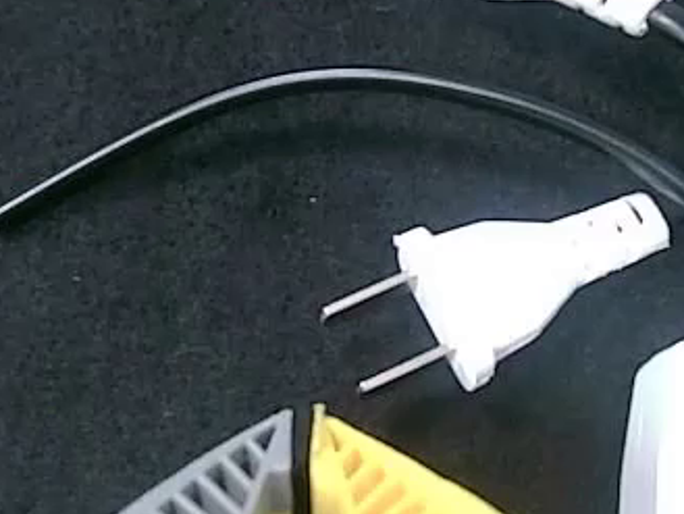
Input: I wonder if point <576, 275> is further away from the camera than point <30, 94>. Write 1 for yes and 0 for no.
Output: 0
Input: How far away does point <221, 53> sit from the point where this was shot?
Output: 15.8 cm
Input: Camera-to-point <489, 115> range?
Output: 15.2 cm
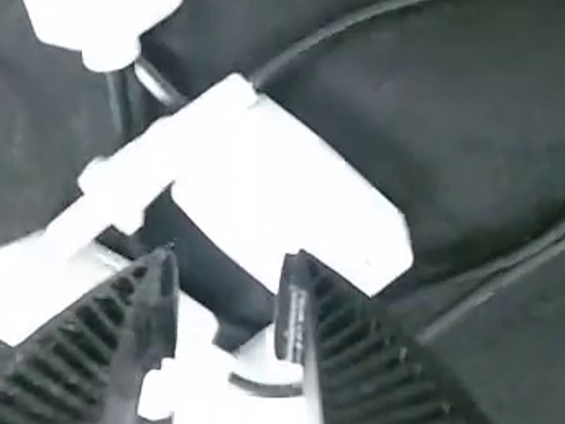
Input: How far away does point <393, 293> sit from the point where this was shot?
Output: 19.6 cm
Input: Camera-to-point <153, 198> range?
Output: 16.5 cm
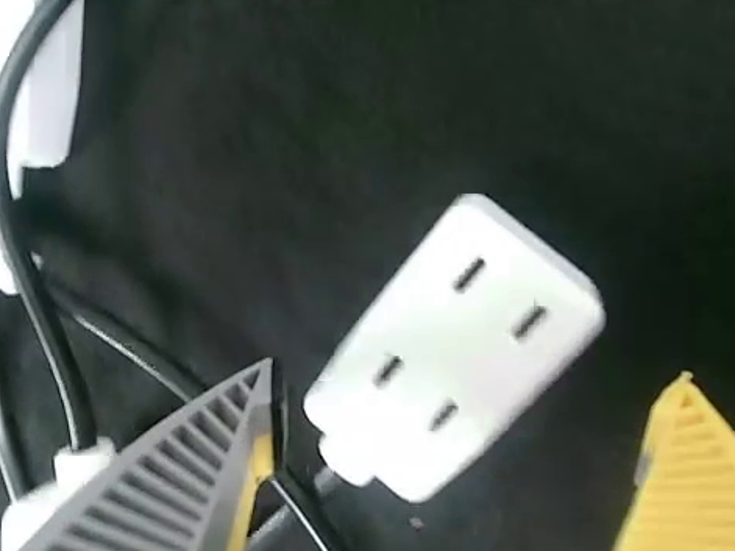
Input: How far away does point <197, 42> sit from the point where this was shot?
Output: 13.9 cm
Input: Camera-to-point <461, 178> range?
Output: 13.4 cm
